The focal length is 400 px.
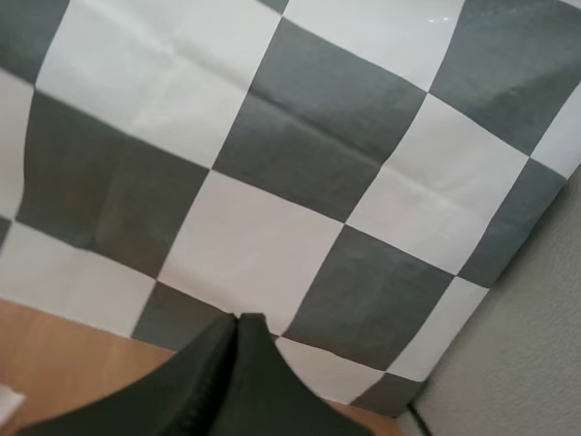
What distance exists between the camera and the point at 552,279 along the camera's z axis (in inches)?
17.99

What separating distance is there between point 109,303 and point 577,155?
56.5 centimetres

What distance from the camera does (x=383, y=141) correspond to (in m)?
0.404

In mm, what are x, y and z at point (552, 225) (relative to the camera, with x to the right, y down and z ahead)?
(314, 9, 477)

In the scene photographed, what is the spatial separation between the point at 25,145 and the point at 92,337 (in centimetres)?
21.4

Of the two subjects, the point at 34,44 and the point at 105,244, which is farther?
the point at 105,244

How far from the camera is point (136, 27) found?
33.2cm

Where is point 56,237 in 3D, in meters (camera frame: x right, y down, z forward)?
(-0.244, 0.020, 0.411)

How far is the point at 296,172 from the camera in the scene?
39.7 cm

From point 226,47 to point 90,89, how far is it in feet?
0.398

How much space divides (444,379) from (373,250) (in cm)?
23.3

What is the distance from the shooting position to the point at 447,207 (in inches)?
17.80

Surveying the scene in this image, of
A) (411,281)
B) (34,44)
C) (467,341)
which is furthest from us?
(467,341)

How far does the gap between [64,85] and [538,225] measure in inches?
21.04

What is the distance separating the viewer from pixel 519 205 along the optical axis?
0.470m

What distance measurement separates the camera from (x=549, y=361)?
430mm

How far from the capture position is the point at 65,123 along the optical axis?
1.120 ft

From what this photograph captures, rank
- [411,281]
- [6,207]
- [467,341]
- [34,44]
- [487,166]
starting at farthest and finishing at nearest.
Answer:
[467,341] → [411,281] → [487,166] → [6,207] → [34,44]

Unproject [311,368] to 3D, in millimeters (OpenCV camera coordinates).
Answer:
(27, 194, 514)

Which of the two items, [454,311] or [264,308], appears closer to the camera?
[264,308]

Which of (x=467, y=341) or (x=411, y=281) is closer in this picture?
(x=411, y=281)

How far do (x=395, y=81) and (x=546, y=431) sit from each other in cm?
38.8

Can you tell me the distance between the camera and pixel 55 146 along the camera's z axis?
0.354 meters
